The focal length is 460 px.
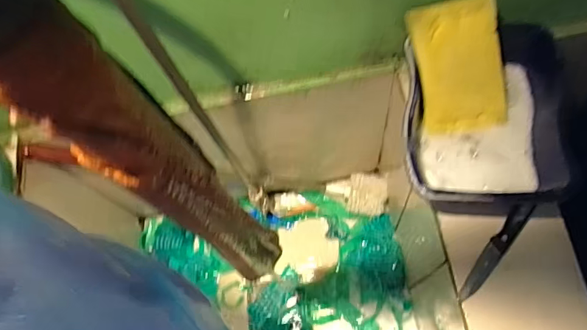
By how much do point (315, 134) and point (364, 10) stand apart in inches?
18.53

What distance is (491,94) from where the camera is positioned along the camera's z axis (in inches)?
19.94

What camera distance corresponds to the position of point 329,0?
1.619 feet

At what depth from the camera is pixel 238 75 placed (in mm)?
574

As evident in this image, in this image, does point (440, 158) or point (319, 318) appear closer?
point (440, 158)

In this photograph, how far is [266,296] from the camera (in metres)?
0.875

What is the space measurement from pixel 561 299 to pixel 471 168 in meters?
0.169

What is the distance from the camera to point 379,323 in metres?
0.816

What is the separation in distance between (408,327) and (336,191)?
11.23 inches

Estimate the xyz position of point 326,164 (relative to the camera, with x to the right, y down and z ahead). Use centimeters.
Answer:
(7.4, 0.0, 97.2)

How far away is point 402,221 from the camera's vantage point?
0.855 meters

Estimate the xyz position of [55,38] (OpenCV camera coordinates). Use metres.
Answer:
(-0.065, -0.034, 0.132)

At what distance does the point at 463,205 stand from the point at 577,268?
0.449ft

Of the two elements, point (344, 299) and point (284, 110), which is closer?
point (344, 299)

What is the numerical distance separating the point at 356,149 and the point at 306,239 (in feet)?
0.692

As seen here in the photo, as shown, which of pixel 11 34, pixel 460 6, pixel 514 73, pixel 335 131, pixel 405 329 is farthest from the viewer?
pixel 335 131

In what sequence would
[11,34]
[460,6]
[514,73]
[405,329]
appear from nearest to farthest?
[11,34] → [460,6] → [514,73] → [405,329]

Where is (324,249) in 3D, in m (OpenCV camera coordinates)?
(0.063, 0.166, 0.880)

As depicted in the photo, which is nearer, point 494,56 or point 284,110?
point 494,56

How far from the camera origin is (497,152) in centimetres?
50.1

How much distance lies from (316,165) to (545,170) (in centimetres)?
55.6

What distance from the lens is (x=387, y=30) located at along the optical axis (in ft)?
1.777

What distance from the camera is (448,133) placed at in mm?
520
